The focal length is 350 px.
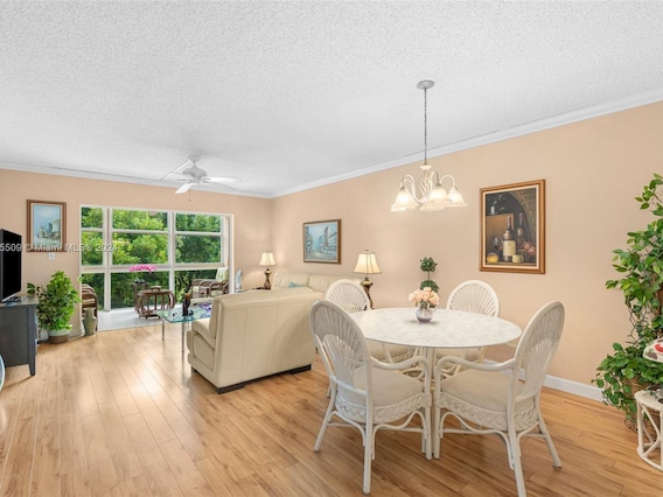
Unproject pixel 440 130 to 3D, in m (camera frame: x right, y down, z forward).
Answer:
(1.11, -1.21, 3.54)

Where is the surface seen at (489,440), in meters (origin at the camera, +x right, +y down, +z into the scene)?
(1.10, 1.33, 2.39)

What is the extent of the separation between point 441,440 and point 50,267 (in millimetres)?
5738

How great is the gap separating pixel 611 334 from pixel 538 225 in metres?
1.08

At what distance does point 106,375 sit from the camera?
3.72 m

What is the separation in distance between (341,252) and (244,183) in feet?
7.31

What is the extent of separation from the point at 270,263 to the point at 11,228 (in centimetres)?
382

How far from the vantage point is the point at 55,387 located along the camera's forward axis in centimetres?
339

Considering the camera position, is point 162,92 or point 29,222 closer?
point 162,92

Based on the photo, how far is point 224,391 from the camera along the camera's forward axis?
323cm

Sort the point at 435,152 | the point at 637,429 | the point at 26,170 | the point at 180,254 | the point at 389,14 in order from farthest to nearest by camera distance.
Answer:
the point at 180,254 > the point at 26,170 > the point at 435,152 > the point at 637,429 > the point at 389,14

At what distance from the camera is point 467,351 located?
9.03ft

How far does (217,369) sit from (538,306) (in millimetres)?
3056

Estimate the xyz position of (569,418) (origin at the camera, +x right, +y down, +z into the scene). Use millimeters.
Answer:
(1838, 1312, 2653)

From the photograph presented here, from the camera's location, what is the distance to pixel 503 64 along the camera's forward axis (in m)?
2.28

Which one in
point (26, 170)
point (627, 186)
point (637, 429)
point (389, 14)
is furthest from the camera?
point (26, 170)

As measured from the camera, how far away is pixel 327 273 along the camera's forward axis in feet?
19.2

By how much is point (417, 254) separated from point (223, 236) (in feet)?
16.0

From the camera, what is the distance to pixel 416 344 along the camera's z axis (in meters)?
2.03

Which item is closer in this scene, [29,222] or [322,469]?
[322,469]

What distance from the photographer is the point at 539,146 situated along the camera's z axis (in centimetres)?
329

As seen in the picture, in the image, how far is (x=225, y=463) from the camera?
7.10ft

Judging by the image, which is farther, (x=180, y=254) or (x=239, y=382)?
(x=180, y=254)
